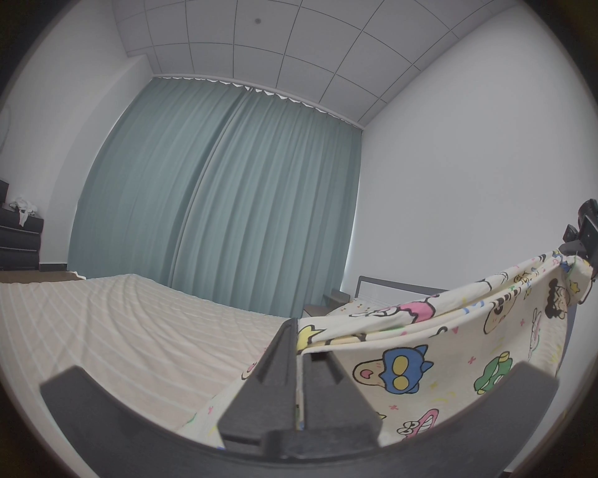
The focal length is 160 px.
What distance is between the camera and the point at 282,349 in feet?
0.221

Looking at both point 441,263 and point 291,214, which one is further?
point 291,214

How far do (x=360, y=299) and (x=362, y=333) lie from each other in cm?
135.6

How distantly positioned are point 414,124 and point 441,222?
3.295 feet

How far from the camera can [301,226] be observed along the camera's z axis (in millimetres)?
1646

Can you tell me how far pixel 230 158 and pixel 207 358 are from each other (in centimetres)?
167.9

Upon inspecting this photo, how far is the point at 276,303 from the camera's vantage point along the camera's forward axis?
59.51 inches

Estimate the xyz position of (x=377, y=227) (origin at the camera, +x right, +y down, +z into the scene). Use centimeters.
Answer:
(72.3, -10.9, 139.4)

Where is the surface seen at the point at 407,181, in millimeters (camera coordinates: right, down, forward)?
(885, -471, 1116)

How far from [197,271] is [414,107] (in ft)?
8.446

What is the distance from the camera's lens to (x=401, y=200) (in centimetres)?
115.4

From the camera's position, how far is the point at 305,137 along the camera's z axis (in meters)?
1.762

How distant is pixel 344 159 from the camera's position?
1881 millimetres

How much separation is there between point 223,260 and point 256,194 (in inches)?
27.95

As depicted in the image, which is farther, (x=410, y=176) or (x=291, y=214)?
(x=291, y=214)

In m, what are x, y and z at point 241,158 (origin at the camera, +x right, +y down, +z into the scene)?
(-0.595, -0.846, 1.528)

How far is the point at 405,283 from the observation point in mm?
919

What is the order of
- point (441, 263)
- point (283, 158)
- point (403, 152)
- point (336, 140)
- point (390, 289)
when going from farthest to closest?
point (336, 140) > point (283, 158) > point (403, 152) > point (390, 289) > point (441, 263)

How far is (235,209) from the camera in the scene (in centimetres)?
148.2

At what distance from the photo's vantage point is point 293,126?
5.693ft

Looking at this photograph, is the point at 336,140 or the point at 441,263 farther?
the point at 336,140

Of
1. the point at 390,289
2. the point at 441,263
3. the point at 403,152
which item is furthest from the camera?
the point at 403,152

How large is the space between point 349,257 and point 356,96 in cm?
199.4
